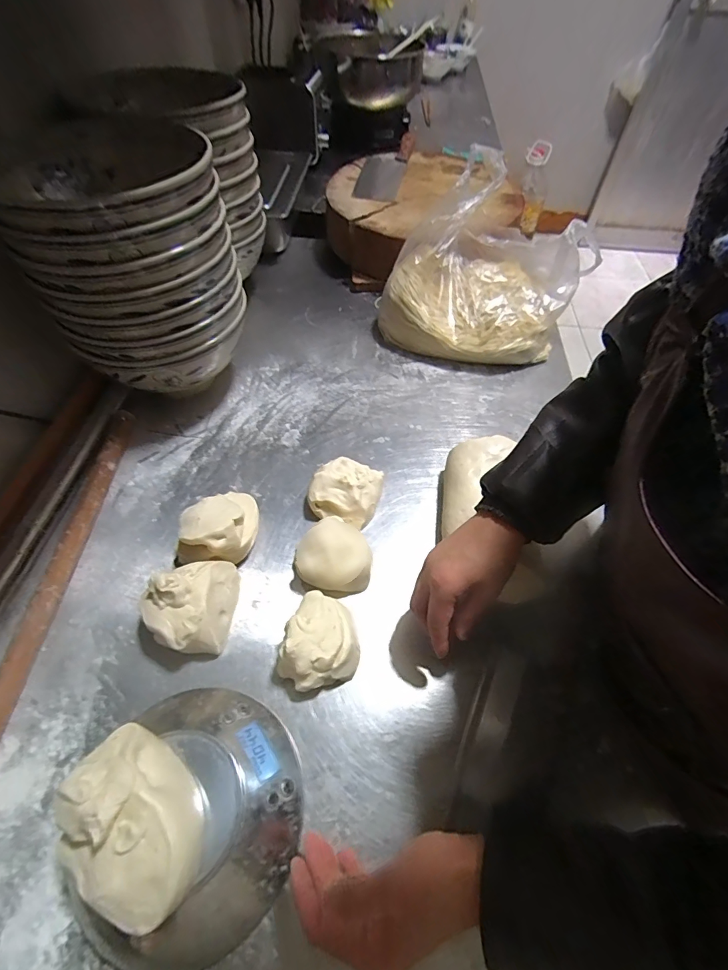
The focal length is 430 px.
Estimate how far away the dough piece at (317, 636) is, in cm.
44.1
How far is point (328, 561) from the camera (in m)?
0.490
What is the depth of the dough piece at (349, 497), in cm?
56.3
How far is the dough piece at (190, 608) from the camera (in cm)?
45.6
